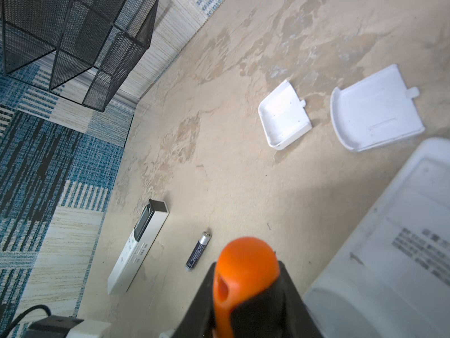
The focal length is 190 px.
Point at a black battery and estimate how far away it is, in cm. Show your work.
Location: (205, 238)
Opposite edges: (187, 270), (208, 232)
Apparent span = sqrt((208 - 187)^2 + (270 - 232)^2) = 43 px
Real span ≈ 4.4 cm
Depth = focal length * real span / apparent span = 190 * 4.4 / 43 = 19.4 cm
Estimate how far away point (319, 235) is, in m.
0.128
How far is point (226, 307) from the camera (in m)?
0.060
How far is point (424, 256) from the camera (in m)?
0.081
